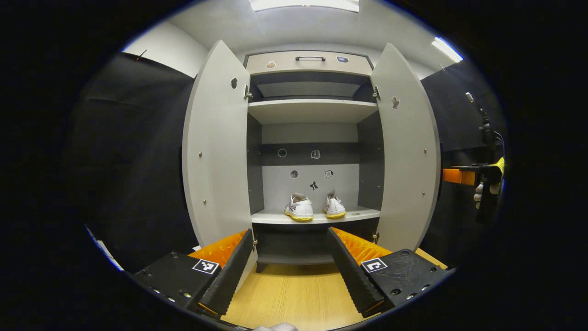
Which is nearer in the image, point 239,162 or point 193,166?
point 193,166

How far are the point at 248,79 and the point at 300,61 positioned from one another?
21.2cm

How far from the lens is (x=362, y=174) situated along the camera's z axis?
642mm

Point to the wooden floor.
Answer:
[294, 294]

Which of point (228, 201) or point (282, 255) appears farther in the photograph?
point (282, 255)

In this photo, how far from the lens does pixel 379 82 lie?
0.365m

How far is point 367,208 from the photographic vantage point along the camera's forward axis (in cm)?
54.7

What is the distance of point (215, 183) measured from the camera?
286mm

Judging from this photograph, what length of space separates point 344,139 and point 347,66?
0.400 meters

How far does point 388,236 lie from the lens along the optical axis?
0.345m

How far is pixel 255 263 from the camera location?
49.0 centimetres

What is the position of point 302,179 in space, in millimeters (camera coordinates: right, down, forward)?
(49, 70, 708)

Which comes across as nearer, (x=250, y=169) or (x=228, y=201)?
(x=228, y=201)

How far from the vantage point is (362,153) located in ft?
2.077

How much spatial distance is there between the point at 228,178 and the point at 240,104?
263mm

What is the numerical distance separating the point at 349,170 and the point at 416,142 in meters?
0.449

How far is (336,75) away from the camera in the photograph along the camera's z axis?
45.5 cm

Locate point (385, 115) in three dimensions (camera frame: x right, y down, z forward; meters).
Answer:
(0.303, -0.191, 0.387)
